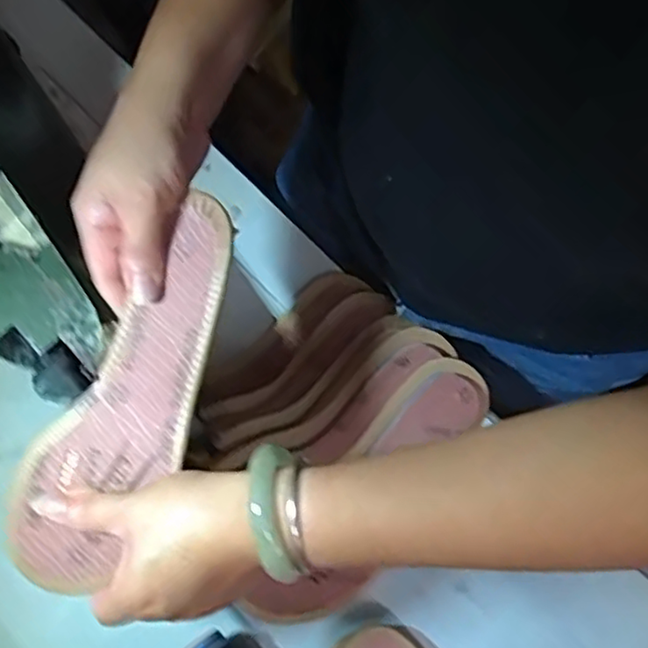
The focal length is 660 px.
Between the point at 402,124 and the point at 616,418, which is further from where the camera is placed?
the point at 402,124

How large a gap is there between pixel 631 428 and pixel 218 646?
0.318m

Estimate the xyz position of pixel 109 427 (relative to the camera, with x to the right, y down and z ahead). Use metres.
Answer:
(-0.120, 0.058, 0.368)

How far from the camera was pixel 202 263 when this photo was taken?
37.3cm

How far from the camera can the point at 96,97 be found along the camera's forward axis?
76.4 centimetres

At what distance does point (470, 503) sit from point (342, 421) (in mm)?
239

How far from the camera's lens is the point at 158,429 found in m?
0.365

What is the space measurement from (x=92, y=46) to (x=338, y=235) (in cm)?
38.1

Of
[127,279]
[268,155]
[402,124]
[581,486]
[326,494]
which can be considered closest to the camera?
[581,486]

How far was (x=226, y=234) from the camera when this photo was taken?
372mm

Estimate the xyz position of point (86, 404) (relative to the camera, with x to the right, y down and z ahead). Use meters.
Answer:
(-0.134, 0.045, 0.371)

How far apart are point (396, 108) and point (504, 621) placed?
41.6 centimetres

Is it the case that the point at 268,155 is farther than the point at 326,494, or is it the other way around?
the point at 268,155

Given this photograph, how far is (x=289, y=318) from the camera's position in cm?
57.4

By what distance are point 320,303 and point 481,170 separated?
195mm

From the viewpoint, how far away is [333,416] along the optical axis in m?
0.536

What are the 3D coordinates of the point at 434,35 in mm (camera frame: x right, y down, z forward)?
(71, -187, 431)

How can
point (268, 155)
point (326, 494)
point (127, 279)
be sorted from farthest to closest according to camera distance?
1. point (268, 155)
2. point (127, 279)
3. point (326, 494)

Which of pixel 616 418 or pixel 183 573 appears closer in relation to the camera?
pixel 616 418

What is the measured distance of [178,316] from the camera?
14.84 inches

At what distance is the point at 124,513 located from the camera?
34.5 cm

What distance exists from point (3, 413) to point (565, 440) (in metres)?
0.456

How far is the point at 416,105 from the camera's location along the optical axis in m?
0.438
